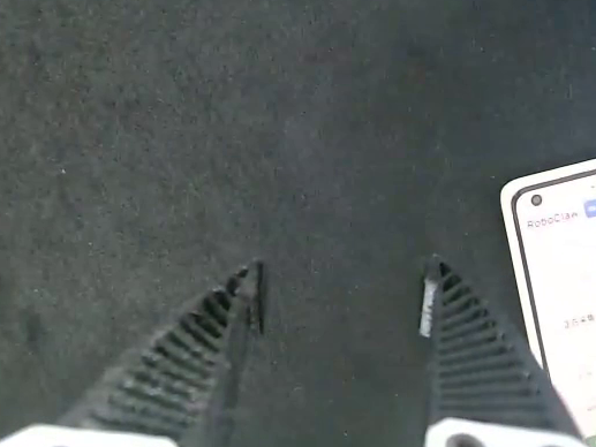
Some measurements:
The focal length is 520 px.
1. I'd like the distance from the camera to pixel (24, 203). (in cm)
Pixel (24, 203) sits about 20.9 cm away.
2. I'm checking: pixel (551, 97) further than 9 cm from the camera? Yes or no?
Yes
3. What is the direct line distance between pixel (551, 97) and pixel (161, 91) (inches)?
My estimate is 6.5 in.
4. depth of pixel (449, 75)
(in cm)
I'd say 21.8 cm.
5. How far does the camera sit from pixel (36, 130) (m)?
That's 0.206 m.
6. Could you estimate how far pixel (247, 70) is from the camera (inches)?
About 8.3 in.
